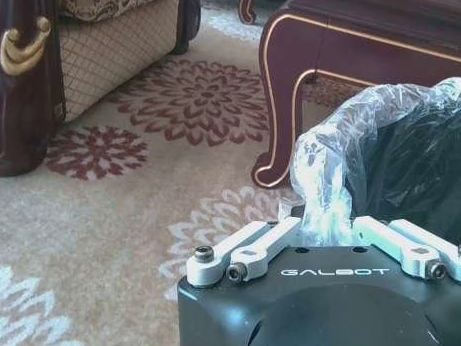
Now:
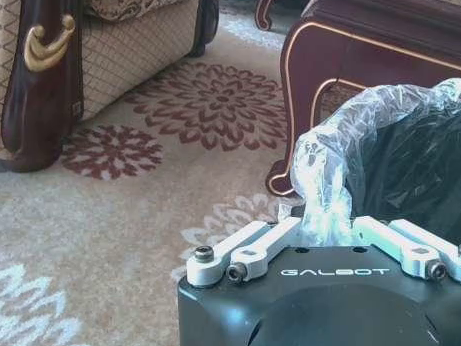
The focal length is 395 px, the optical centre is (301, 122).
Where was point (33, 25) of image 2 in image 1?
[7, 29]
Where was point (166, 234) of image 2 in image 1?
[153, 230]
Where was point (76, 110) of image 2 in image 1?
[58, 112]
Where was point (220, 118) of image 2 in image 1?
[205, 114]
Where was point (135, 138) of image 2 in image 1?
[120, 137]
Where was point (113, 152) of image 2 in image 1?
[98, 152]
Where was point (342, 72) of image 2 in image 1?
[320, 63]
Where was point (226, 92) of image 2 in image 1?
[211, 88]
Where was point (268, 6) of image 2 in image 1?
[251, 0]
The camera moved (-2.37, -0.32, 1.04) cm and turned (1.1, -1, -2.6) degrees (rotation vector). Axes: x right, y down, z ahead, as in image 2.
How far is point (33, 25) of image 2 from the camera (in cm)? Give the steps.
Same point in image 1: (7, 29)
Lens distortion: small
Without the rotation = (7, 29) rotated by (-1.1, 1, 2.6) degrees = (23, 25)
Disparity in x = 23 - 33 = -10 px
Pixels from centre = 23 - 301 = -278 px
Depth = (focal length · move right - pixels from centre · move ahead) / disparity = (395 · (-2.37) - (-278) · 1.04) / (-10) = (-936.15 - (-289.12)) / (-10) = -647.03 / (-10) = 64.7 cm
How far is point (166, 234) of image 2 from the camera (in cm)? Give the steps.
Same point in image 1: (153, 230)
Lens distortion: small
Without the rotation = (153, 230) rotated by (-1.1, 1, 2.6) degrees = (155, 231)
Disparity in x = 155 - 166 = -11 px
Pixels from centre = 155 - 301 = -146 px
Depth = (focal length · move right - pixels from centre · move ahead) / disparity = (395 · (-2.37) - (-146) · 1.04) / (-11) = (-936.15 - (-151.84)) / (-11) = -784.31 / (-11) = 71.3 cm
